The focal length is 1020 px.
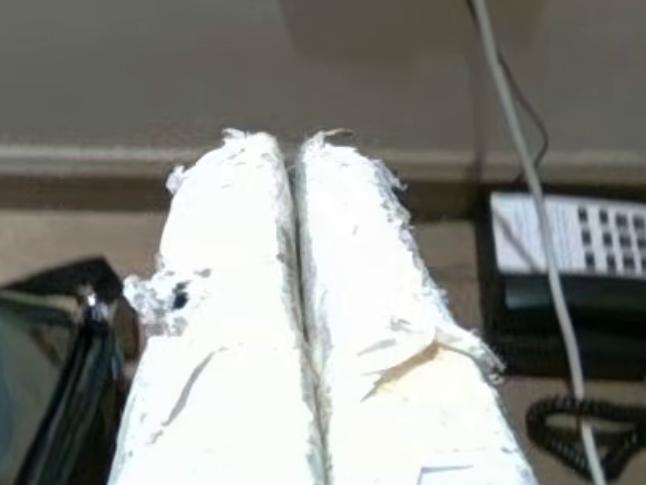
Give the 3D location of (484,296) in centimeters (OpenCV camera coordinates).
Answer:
(13.1, 4.5, 87.8)

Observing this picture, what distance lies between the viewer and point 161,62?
78.7cm

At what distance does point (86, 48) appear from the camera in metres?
0.772

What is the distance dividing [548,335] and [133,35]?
395 millimetres

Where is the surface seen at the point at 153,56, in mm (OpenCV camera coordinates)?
(-133, -144, 780)

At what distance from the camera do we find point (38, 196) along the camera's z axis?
89.9 centimetres

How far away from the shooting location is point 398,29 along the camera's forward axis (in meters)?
0.768

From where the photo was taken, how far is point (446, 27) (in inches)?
30.18

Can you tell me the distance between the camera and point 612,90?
32.53 inches

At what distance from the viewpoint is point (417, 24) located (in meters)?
0.763

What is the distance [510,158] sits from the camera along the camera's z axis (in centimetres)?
88.5

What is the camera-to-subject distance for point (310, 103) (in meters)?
0.829

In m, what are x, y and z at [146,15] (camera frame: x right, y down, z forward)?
(-0.134, -0.169, 0.747)
